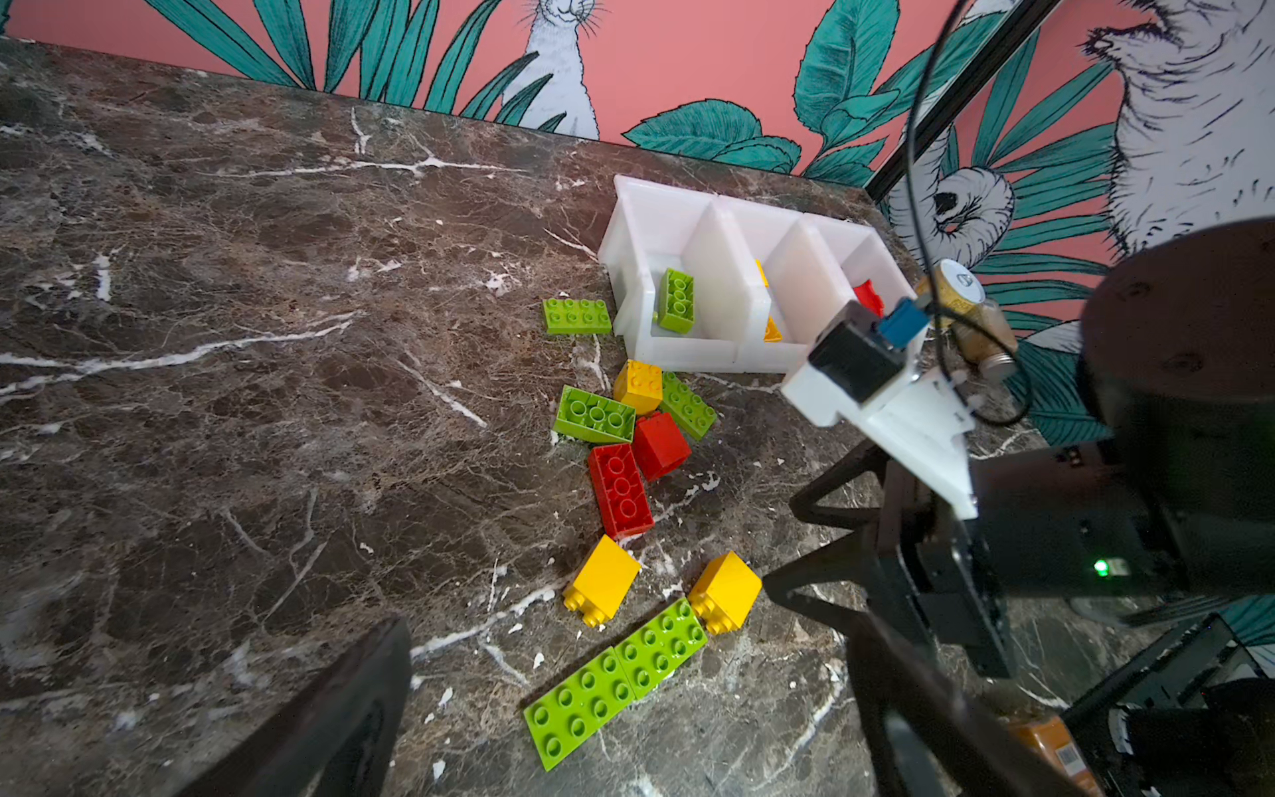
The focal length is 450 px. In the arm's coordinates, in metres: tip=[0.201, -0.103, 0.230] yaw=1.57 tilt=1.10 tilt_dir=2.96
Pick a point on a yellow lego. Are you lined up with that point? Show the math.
Yellow lego: at (595, 593)
Spot straight below the gripper: (493, 692)
Gap right in the picture ≈ 0.052 m
Gap up in the picture ≈ 0.049 m
Picture right, in the arm's axes = (cos(yaw), sin(yaw)) = (cos(1.57), sin(1.57)) = (0.001, 1.000)
Picture up, in the arm's axes = (-sin(yaw), cos(yaw)) = (-1.000, 0.001)
Move = gap right × picture right + gap up × picture up = 0.052 × (0.001, 1.000) + 0.049 × (-1.000, 0.001) = (-0.049, 0.052) m
Target = tip + move = (0.201, -0.103) + (-0.049, 0.052) = (0.152, -0.051) m
Length of the move = √((-0.049)² + 0.052²) = 0.071 m
Lined up (within 0.02 m)? 0.071 ≥ 0.02, so no
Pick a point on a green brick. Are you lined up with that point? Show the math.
Green brick: at (595, 419)
Spot straight below the gripper: (493, 692)
Gap right in the picture ≈ 0.054 m
Gap up in the picture ≈ 0.178 m
Picture right, in the arm's axes = (cos(yaw), sin(yaw)) = (cos(1.57), sin(1.57)) = (0.001, 1.000)
Picture up, in the arm's axes = (-sin(yaw), cos(yaw)) = (-1.000, 0.001)
Move = gap right × picture right + gap up × picture up = 0.054 × (0.001, 1.000) + 0.178 × (-1.000, 0.001) = (-0.178, 0.054) m
Target = tip + move = (0.201, -0.103) + (-0.178, 0.054) = (0.023, -0.049) m
Length of the move = √((-0.178)² + 0.054²) = 0.186 m
Lined up (within 0.02 m)? 0.186 ≥ 0.02, so no
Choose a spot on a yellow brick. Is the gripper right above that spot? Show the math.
Yellow brick: at (639, 383)
Spot straight below the gripper: (493, 692)
Gap right in the picture ≈ 0.084 m
Gap up in the picture ≈ 0.201 m
Picture right, in the arm's axes = (cos(yaw), sin(yaw)) = (cos(1.57), sin(1.57)) = (0.001, 1.000)
Picture up, in the arm's axes = (-sin(yaw), cos(yaw)) = (-1.000, 0.001)
Move = gap right × picture right + gap up × picture up = 0.084 × (0.001, 1.000) + 0.201 × (-1.000, 0.001) = (-0.201, 0.084) m
Target = tip + move = (0.201, -0.103) + (-0.201, 0.084) = (0.000, -0.019) m
Length of the move = √((-0.201)² + 0.084²) = 0.218 m
Lined up (within 0.02 m)? 0.218 ≥ 0.02, so no
